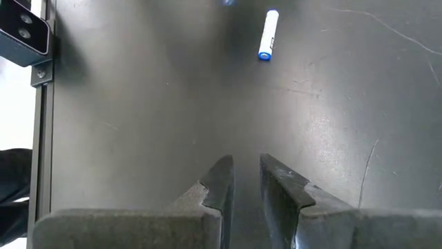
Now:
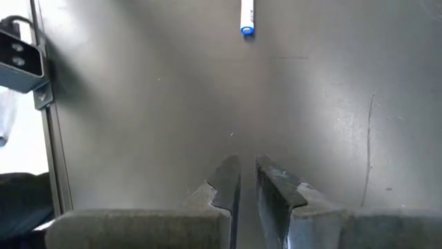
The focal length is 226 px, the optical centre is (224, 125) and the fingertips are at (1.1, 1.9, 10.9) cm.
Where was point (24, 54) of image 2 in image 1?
[31, 28]
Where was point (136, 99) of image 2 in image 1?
[138, 97]
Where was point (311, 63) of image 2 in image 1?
[319, 101]
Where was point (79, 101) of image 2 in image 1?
[79, 85]
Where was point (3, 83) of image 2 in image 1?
[3, 53]
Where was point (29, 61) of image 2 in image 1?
[35, 36]
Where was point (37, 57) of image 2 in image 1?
[45, 32]
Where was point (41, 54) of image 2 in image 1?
[48, 30]
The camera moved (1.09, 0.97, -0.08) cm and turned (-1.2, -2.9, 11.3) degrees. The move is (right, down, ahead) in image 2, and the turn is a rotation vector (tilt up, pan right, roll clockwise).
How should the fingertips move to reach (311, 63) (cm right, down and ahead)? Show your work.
Same point in image 1: (319, 101)
Lens distortion: small
Corrected for the turn = (319, 101) rotated by (1.2, 2.9, -11.3) degrees = (326, 76)
Parallax in x = 326 − 311 = 15 px
Pixels from centre = 326 − 224 = 102 px
Depth = (focal length × move right − pixels from centre × move ahead) ÷ parallax = (226 × 1.09 − 102 × (-0.08)) ÷ 15 = (246.34 − (-8.16)) ÷ 15 = 254.5 ÷ 15 = 17.0 cm
Right of the camera = (x − centre x) × depth ÷ focal length = (311 − 224) × 17.0 ÷ 226 = 6.5 cm
Down from the camera = (y − centre y) × depth ÷ focal length = (63 − 125) × 17.0 ÷ 226 = -4.7 cm
From the fingertips = (right, down, depth) − fingertips = (6.5, -4.7, 17.0) − (1.1, 1.9, 10.9) = (5.4, -6.6, 6.1) cm
Would the fingertips close on that exact spot? no
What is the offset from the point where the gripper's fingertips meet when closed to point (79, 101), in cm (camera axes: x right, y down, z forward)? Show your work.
Same point in image 1: (79, 85)
Lens distortion: small
Corrected for the turn = (79, 85) rotated by (1.2, 2.9, -11.3) degrees = (89, 109)
Parallax in x = 89 − 79 = 10 px
Pixels from centre = 89 − 224 = -135 px
Depth = (focal length × move right − pixels from centre × move ahead) ÷ parallax = (226 × 1.09 − (-135) × (-0.08)) ÷ 10 = (246.34 − 10.8) ÷ 10 = 235.54 ÷ 10 = 23.6 cm
Right of the camera = (x − centre x) × depth ÷ focal length = (79 − 224) × 23.6 ÷ 226 = -15.1 cm
Down from the camera = (y − centre y) × depth ÷ focal length = (101 − 125) × 23.6 ÷ 226 = -2.5 cm
From the fingertips = (right, down, depth) − fingertips = (-15.1, -2.5, 23.6) − (1.1, 1.9, 10.9) = (-16.2, -4.4, 12.7) cm
Would the fingertips close on that exact spot? no
